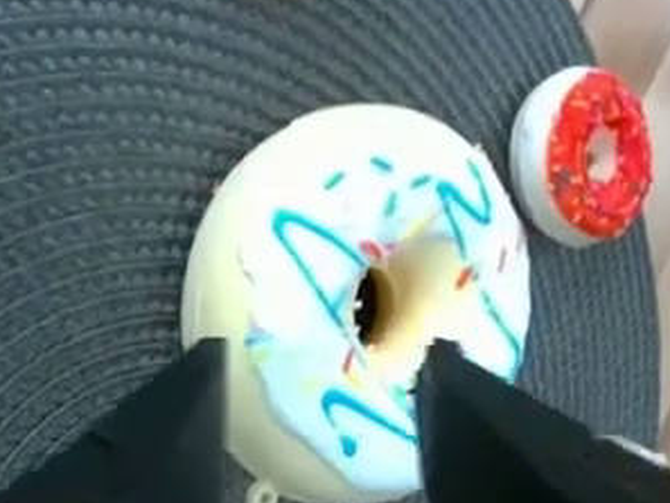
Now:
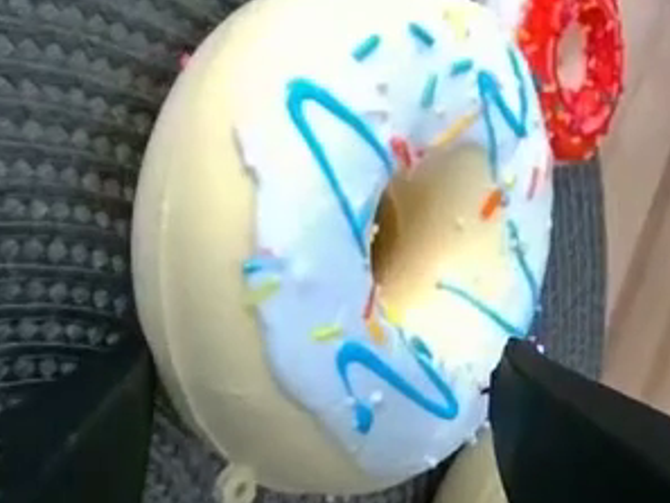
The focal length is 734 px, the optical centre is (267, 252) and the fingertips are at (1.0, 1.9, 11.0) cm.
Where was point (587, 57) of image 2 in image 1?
[617, 155]
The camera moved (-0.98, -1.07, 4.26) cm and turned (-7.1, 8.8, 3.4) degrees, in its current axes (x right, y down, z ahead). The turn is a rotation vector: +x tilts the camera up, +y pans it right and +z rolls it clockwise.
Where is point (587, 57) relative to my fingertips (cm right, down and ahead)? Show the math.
Match in image 1: (617, 155)
Lens distortion: small
Corrected for the turn = (617, 155) rotated by (7.1, -8.8, -3.4) degrees = (485, 52)
Shift in x = 485 - 587 = -102 px
Pixels from centre = 485 - 267 = 218 px
Depth = (focal length × move right - pixels from centre × move ahead) / shift = (734 × (-0.98) - 218 × 4.26) / (-102) = (-719.32 - 928.68) / (-102) = -1648 / (-102) = 16.2 cm
Right of the camera = (x - centre x) × depth / focal length = (587 - 267) × 16.2 / 734 = 7.1 cm
Down from the camera = (y - centre y) × depth / focal length = (57 - 252) × 16.2 / 734 = -4.3 cm
From the fingertips = (right, down, depth) - fingertips = (7.1, -4.3, 16.2) - (1.0, 1.9, 11.0) = (6.1, -6.2, 5.2) cm
Between the fingers? no
